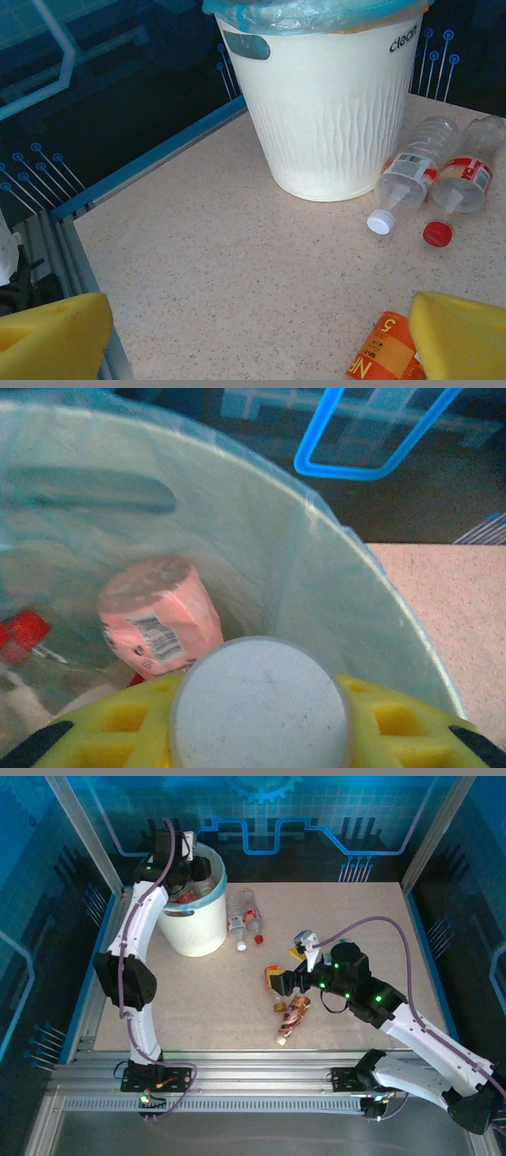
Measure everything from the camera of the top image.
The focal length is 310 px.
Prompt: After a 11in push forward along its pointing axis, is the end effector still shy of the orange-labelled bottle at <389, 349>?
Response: No.

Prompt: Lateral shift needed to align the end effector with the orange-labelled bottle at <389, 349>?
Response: 12.2cm to the right.

